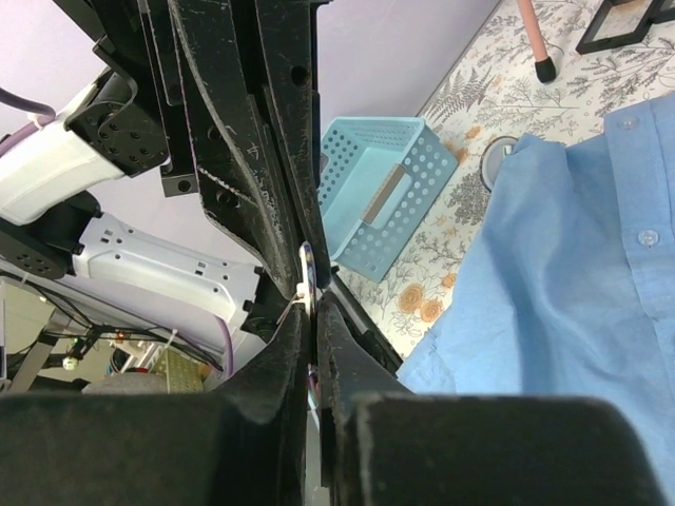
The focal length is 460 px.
The depth of the point at 467,185 is 56.8 cm.
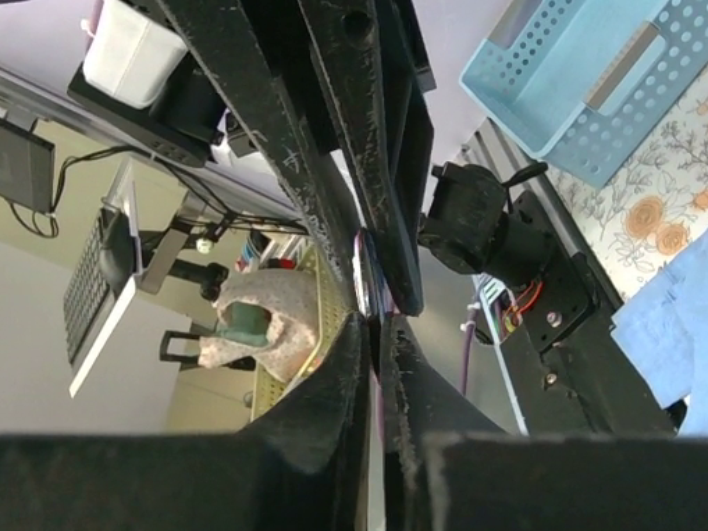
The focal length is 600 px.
The depth of the point at 89,401 is 233.5 cm.
